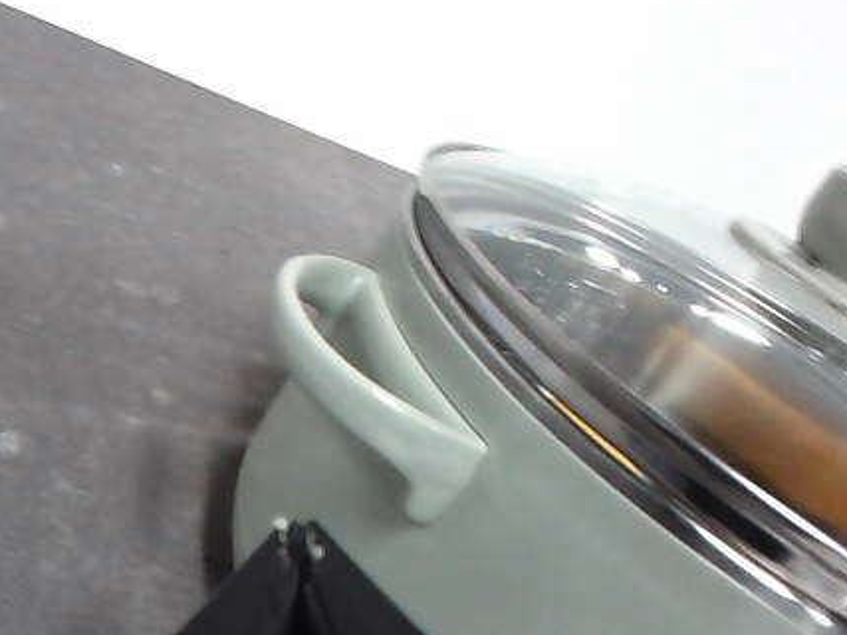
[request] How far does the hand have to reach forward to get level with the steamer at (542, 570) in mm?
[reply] Approx. 43 millimetres.
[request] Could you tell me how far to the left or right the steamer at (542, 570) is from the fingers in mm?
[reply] Right 50 millimetres.
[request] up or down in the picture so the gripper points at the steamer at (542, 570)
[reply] Down.
